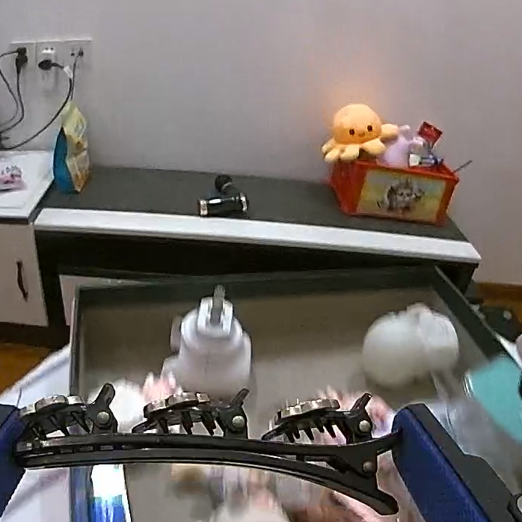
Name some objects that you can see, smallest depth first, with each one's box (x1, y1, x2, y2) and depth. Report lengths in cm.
1. white round figurine: [164, 286, 251, 398]; 27.0 cm
2. white round figurine: [362, 304, 459, 388]; 28.7 cm
3. orange octopus plush toy: [322, 104, 399, 162]; 112.0 cm
4. red box: [330, 159, 458, 225]; 116.8 cm

